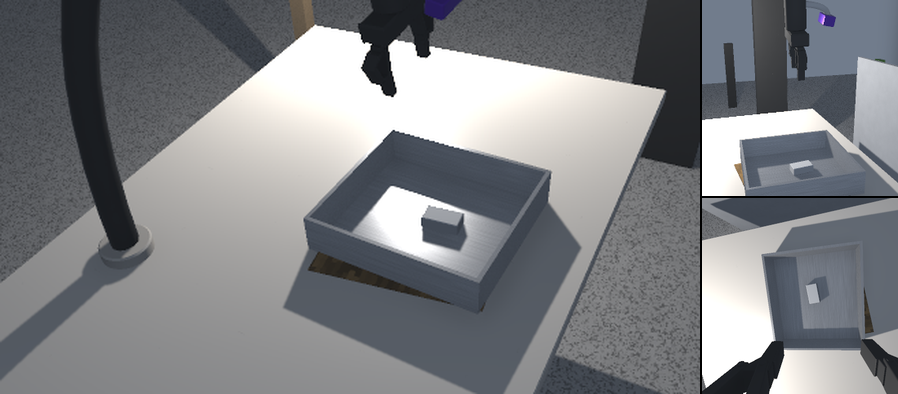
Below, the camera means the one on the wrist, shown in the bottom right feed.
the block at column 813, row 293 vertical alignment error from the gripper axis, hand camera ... 0.1 in up.
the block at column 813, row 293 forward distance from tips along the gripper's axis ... 11.5 in.
